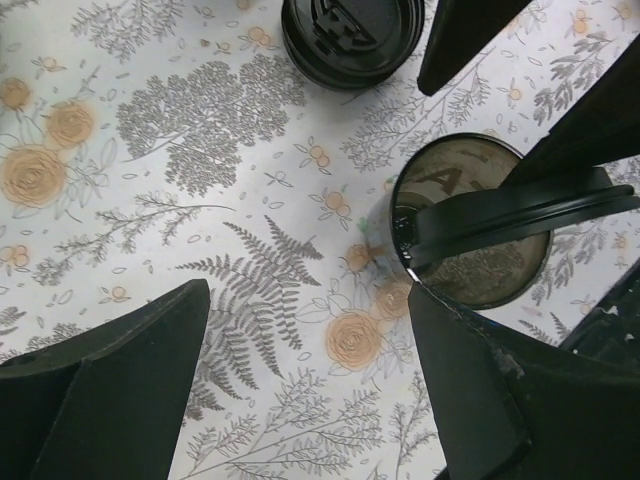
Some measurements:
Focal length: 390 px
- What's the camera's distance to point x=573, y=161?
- The depth is 127 mm.
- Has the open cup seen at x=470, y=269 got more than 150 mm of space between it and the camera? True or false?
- true
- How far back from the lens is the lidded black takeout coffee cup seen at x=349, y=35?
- Maybe 254 mm.
